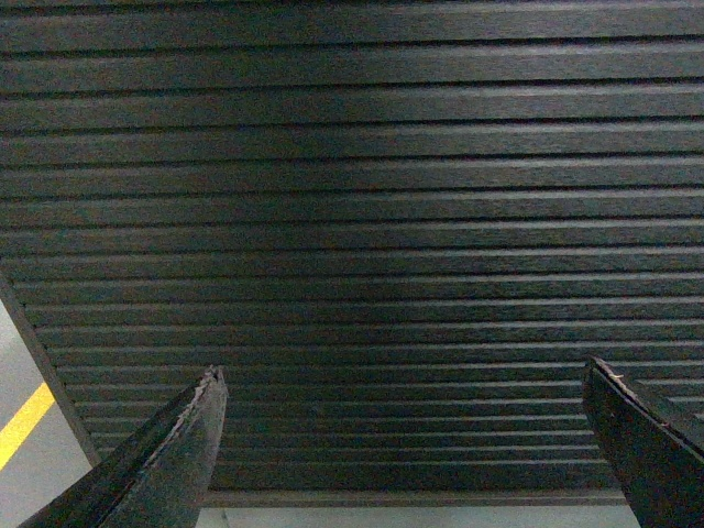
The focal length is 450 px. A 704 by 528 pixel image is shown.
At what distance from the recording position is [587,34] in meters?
0.250

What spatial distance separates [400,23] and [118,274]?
260 mm

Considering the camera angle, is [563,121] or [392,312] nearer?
[563,121]

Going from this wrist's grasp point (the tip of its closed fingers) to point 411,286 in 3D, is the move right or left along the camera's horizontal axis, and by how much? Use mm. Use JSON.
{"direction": "right", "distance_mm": 28}

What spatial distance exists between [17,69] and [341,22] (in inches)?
7.68

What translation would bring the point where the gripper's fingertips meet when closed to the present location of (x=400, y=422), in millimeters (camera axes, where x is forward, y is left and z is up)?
(293, -25, -110)

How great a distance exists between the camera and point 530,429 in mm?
396

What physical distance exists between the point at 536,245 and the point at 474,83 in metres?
0.121

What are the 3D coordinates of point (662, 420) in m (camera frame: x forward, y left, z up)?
(0.076, -0.052, -0.025)

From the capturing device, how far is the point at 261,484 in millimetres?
435

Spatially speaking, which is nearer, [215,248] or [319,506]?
[215,248]

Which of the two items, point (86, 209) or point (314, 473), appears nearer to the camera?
point (86, 209)

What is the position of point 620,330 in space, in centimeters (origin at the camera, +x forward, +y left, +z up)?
(34.6, -20.2, -4.4)

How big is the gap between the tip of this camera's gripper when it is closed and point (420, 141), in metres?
0.208

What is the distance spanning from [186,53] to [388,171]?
13.7 cm

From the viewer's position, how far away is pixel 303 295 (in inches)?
13.08

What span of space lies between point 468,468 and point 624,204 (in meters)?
0.273

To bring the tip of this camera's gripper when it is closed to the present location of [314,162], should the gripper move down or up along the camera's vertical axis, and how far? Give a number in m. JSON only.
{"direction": "up", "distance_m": 0.094}

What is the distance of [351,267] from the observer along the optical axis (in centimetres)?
32.0

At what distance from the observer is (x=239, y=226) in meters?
0.308

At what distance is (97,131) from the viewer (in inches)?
11.12

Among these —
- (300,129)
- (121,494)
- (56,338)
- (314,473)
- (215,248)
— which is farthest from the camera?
(314,473)

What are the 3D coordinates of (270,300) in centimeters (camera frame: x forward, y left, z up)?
(33.5, 6.9, -2.0)

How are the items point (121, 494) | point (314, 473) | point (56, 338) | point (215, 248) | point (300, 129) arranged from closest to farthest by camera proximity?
point (121, 494), point (300, 129), point (215, 248), point (56, 338), point (314, 473)

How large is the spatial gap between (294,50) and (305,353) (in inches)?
8.64

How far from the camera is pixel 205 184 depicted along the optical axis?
0.961 ft

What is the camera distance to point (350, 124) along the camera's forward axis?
0.275m
